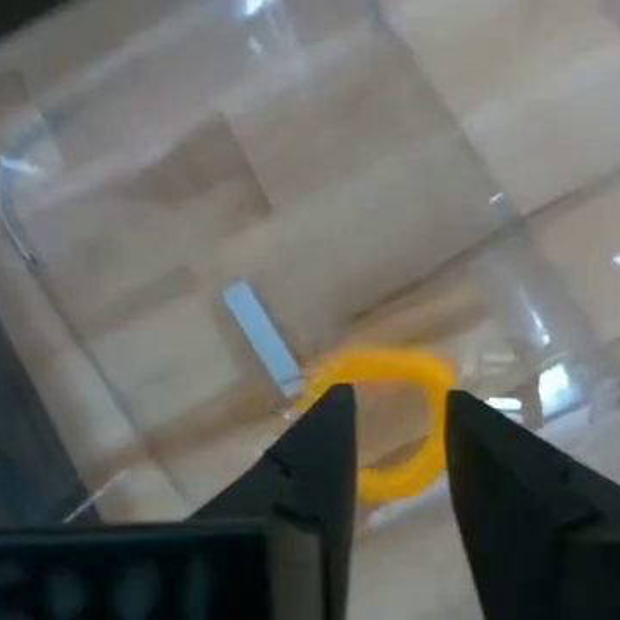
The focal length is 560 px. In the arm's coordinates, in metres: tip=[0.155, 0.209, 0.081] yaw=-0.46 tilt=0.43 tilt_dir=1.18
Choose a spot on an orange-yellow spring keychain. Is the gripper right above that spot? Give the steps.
Orange-yellow spring keychain: pixel (395, 452)
Where the gripper would land: (395, 392)
Offset right in the picture ≈ 0.000 m
Offset up in the picture ≈ -0.020 m
Picture right, in the arm's axes = (cos(yaw), sin(yaw)) = (cos(-0.46), sin(-0.46)) = (0.896, -0.444)
Picture up, in the arm's axes = (-sin(yaw), cos(yaw)) = (0.444, 0.896)
Move = offset right × picture right + offset up × picture up = 0.000 × (0.896, -0.444) + (-0.020) × (0.444, 0.896) = (-0.009, -0.018) m
Goal = tip + move = (0.155, 0.209) + (-0.009, -0.018) = (0.146, 0.191) m
Length of the move = √((-0.009)² + (-0.018)²) = 0.02012 m
Lined up (within 0.02 m)? 0.02012 ≥ 0.02, so no
